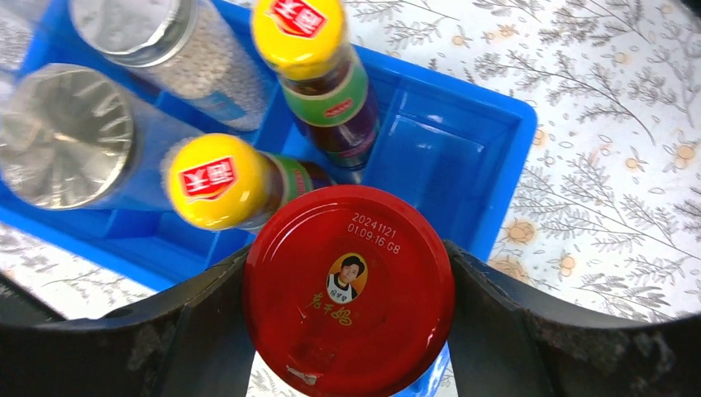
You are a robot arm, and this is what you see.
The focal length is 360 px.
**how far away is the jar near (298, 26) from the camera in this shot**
Its depth is about 11.9 centimetres.

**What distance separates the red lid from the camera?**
It's 10.8 centimetres away.

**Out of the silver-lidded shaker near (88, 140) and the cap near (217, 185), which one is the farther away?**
The silver-lidded shaker, by depth.

